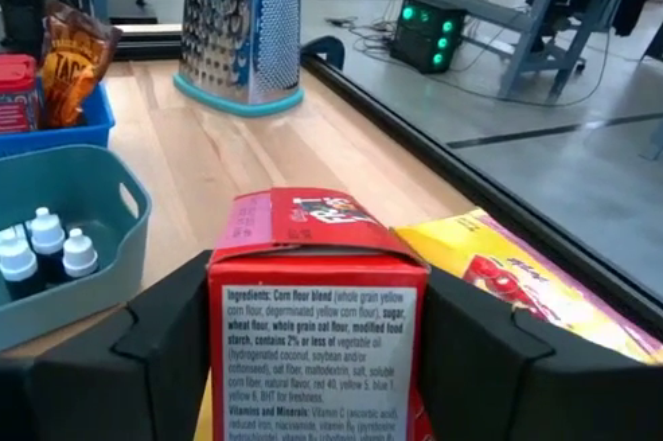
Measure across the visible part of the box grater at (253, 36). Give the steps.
True span ≈ 13.4 cm
Opposite edges: (183, 36), (299, 36)
Apparent span = 299 - 183 = 116 px
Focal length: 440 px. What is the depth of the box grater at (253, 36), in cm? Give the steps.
Distance = focal length * true span / apparent span = 440 * 13.4 / 116 = 50.8 cm
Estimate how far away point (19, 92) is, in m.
0.31
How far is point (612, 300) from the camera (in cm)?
28.3
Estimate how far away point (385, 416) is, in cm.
8.6
